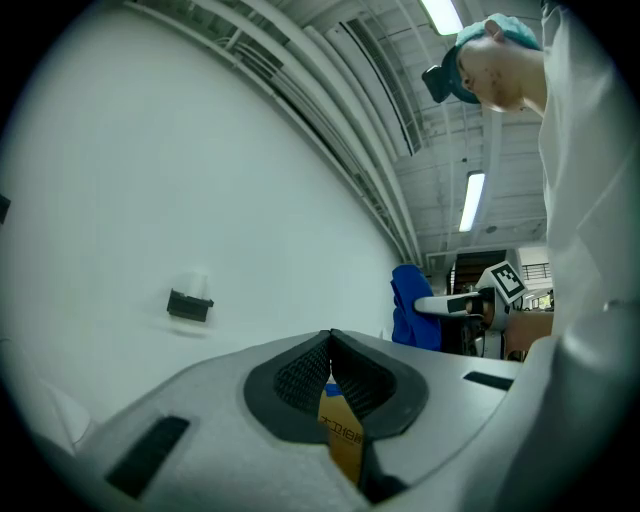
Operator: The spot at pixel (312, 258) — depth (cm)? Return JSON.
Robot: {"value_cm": 107.7}
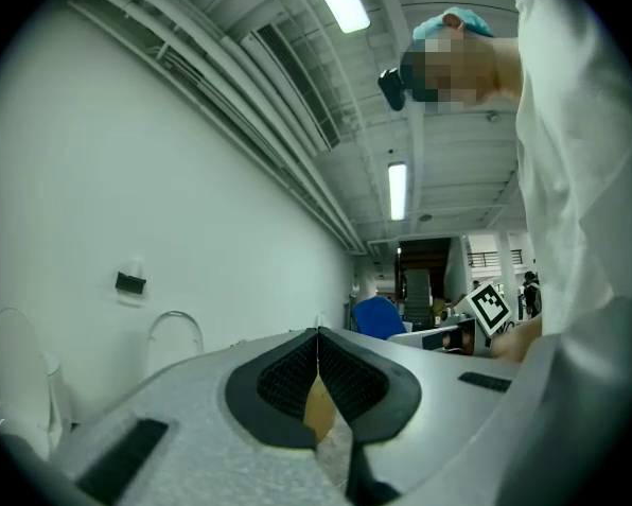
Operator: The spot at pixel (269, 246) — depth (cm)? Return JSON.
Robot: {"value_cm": 169.6}
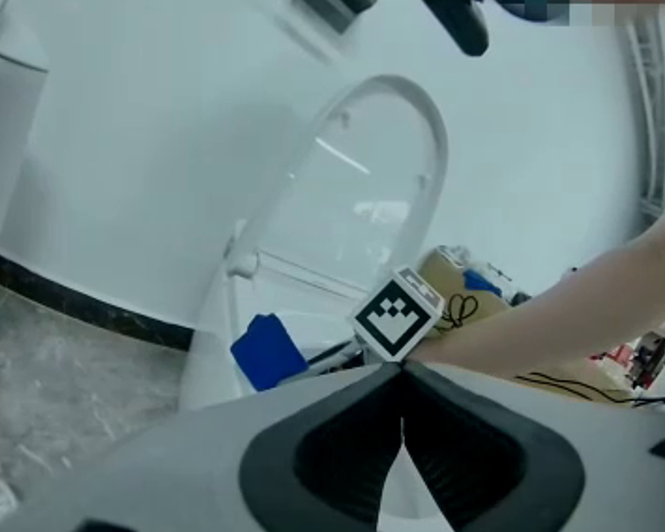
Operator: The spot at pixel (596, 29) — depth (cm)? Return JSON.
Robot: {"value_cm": 76.4}
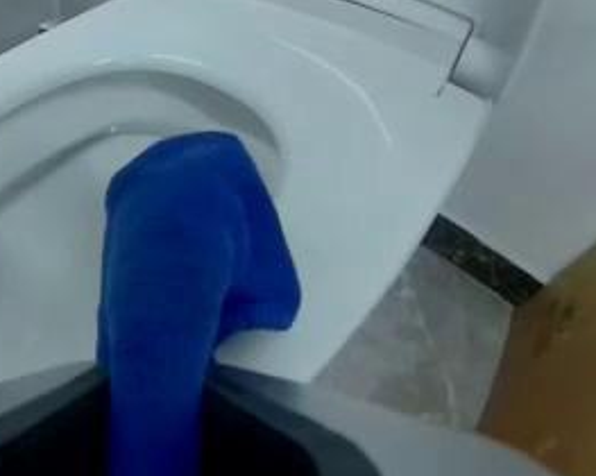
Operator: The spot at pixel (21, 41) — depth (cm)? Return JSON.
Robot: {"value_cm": 51.3}
